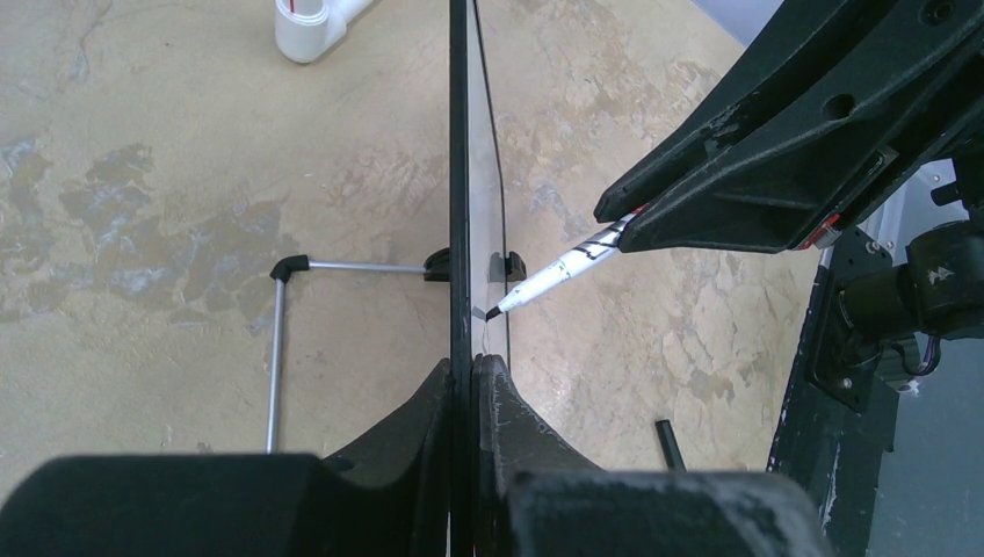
**Sideways move to line up with the marker, please. No need to be exact. Spell it out.**
Four centimetres right

**How much farther forward along the tool axis is the thin metal rod at pixel (281,287) than the fingertips? No need to be exact. Spell it out.**
Thirteen centimetres

**Forward distance along the tool axis, fingertips to the marker? No need to be exact. Spell it out.**
Five centimetres

